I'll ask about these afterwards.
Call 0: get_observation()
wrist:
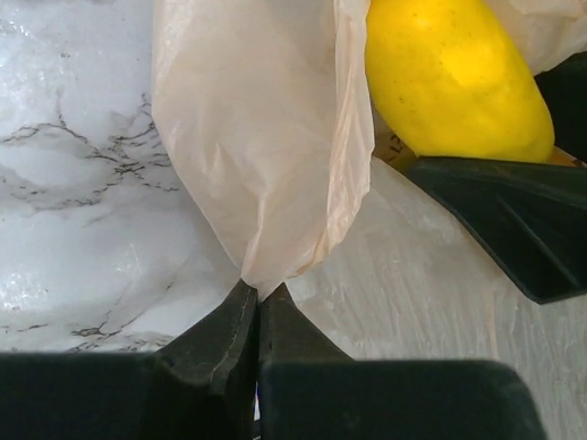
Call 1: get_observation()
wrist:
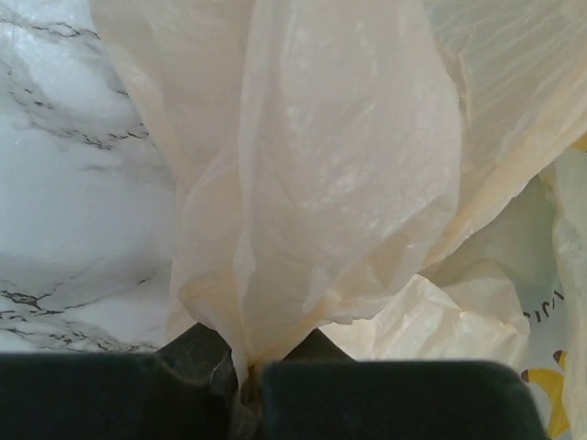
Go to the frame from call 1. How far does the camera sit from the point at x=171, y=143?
about 7.5 in
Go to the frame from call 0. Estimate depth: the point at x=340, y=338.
about 10.4 in
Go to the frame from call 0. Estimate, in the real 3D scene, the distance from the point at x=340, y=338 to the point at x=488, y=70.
about 6.5 in
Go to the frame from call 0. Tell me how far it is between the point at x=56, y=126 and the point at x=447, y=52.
about 7.0 in
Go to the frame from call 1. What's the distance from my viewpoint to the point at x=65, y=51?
about 6.5 in
